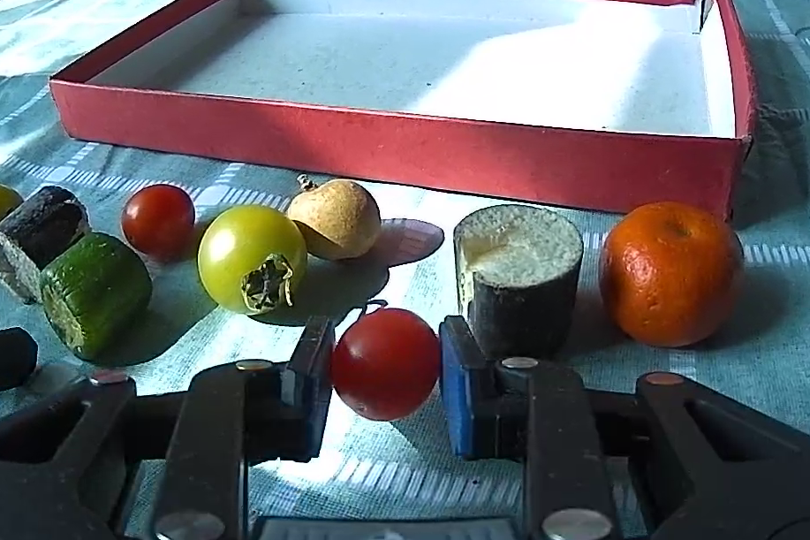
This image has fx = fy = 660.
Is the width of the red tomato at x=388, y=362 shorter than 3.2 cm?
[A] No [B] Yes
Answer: [B] Yes
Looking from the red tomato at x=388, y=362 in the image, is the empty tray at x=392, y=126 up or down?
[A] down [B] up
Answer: [B] up
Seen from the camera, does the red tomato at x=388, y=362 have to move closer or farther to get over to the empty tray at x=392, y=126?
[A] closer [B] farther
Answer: [B] farther
